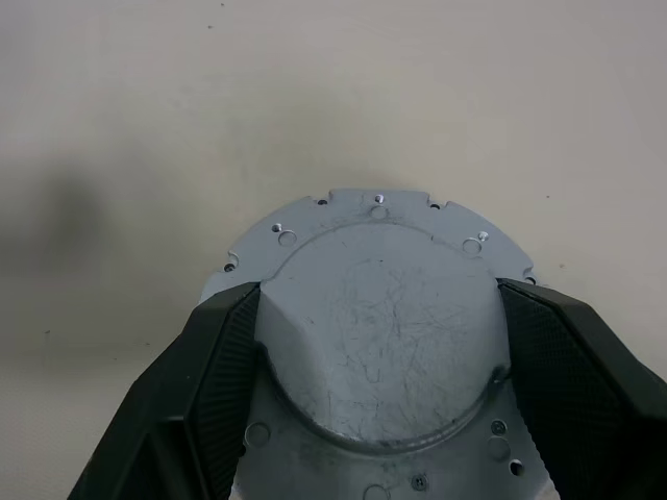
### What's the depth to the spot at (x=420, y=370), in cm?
9

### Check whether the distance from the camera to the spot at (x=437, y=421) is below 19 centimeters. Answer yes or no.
yes

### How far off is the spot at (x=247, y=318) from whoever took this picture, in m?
0.09

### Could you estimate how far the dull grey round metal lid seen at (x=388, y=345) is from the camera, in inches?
3

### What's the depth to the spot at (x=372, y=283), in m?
0.10

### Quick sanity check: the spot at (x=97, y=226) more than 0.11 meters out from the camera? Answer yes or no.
yes

